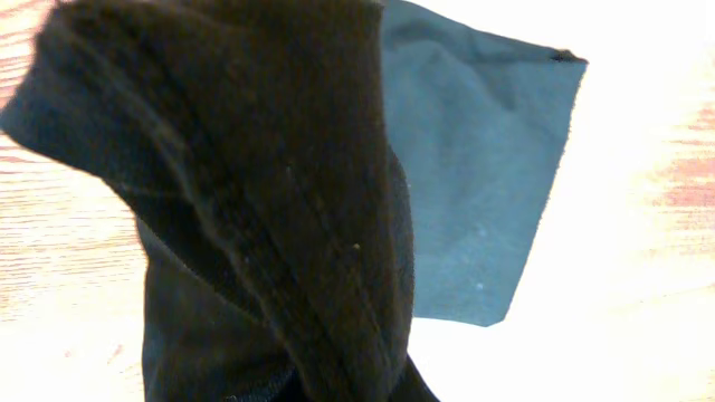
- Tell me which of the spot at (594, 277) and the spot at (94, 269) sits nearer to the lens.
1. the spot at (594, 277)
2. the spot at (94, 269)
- 2
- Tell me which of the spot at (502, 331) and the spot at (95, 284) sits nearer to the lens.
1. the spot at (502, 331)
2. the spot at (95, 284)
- 2
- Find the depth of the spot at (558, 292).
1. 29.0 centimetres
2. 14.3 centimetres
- 1
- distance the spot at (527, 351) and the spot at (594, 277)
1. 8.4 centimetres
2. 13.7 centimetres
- 1
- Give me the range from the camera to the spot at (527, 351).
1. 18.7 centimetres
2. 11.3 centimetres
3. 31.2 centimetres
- 3
